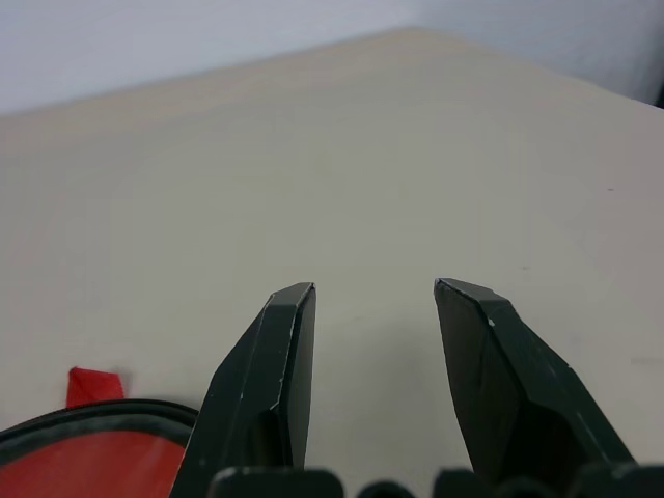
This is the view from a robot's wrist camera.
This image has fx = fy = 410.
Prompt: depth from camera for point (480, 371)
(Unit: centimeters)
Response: Around 7.3 cm.

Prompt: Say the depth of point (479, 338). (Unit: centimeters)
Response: Around 7.3 cm.

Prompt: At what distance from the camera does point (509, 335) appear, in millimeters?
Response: Around 69 mm.

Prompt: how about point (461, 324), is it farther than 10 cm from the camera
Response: No.

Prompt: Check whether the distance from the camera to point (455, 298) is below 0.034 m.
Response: No.

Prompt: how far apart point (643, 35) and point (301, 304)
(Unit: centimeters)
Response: Around 115.7 cm.

